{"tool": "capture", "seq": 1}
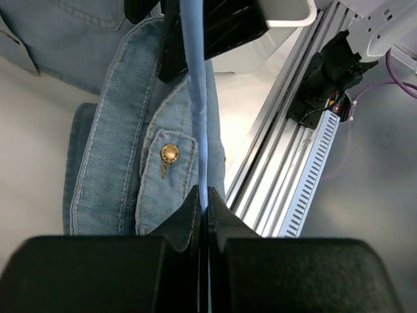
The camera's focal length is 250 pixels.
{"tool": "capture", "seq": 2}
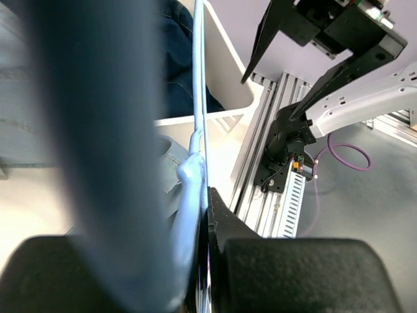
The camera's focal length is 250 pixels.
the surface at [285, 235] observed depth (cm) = 52
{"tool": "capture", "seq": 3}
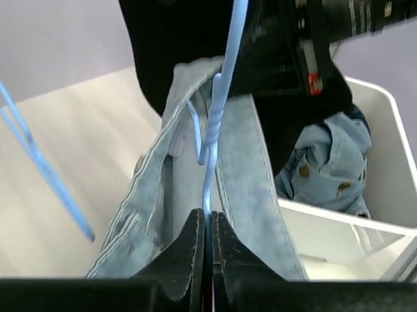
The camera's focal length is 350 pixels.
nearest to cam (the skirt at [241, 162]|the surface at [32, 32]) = skirt at [241, 162]
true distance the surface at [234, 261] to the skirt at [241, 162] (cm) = 18
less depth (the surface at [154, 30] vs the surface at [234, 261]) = surface at [234, 261]
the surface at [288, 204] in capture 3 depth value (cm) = 45
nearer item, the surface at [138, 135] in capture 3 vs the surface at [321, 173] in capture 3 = surface at [321, 173] in capture 3
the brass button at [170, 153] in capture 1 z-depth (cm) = 22
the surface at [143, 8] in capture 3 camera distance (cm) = 42
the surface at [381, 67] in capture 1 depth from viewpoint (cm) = 66
